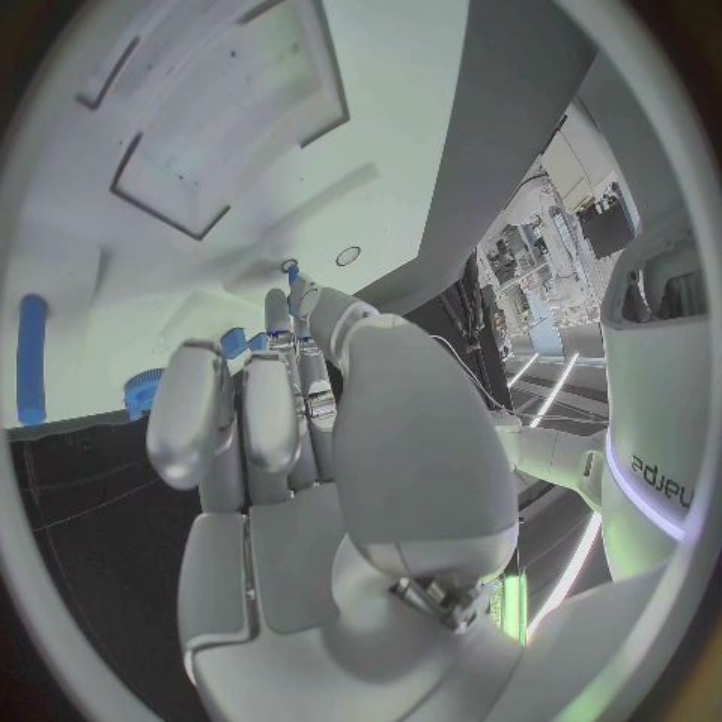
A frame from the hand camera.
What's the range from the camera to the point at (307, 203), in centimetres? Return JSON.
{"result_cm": 9.5}

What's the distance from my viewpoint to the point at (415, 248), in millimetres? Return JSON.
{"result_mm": 226}

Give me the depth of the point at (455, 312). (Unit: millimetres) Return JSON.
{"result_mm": 662}

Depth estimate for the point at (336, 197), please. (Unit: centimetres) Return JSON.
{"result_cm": 10.2}

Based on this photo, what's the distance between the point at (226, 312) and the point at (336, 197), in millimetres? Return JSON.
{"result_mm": 109}

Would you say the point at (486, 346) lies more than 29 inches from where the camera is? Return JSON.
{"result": true}

